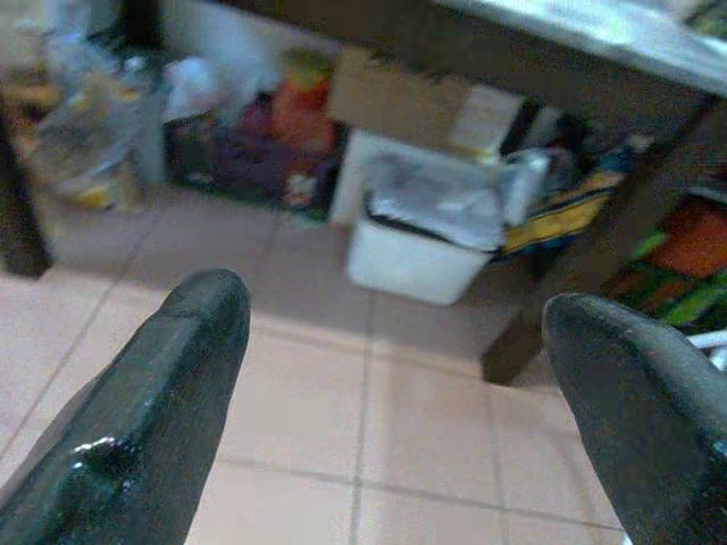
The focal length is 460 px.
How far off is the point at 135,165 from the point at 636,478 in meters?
1.215

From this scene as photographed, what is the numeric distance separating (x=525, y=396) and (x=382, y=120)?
0.710m

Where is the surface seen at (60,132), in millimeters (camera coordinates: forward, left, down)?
(954, 640, -291)

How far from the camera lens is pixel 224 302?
0.280ft

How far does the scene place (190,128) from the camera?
3.572 feet

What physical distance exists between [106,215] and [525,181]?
975mm

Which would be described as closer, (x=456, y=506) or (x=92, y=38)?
(x=456, y=506)

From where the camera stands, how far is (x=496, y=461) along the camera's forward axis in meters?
0.920

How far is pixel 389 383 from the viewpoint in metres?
0.969

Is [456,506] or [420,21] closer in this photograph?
[420,21]

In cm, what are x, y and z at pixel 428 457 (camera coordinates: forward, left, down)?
(89.0, -11.7, 35.8)

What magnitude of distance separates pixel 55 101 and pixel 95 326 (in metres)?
0.555

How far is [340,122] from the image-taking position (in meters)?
1.082

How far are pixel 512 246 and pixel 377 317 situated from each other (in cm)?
38.9

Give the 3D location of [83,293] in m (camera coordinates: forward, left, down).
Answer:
(0.914, 0.567, 0.043)

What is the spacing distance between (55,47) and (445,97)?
802 mm

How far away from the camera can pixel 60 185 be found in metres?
1.012

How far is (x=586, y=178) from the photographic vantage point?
39.42 inches

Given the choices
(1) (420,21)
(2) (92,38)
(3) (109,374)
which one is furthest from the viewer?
(2) (92,38)

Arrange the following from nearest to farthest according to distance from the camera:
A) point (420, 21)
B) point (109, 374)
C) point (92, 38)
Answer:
1. point (109, 374)
2. point (420, 21)
3. point (92, 38)

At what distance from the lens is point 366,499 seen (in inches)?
32.05

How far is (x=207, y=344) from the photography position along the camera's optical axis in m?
0.075

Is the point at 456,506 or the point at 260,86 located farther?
the point at 260,86
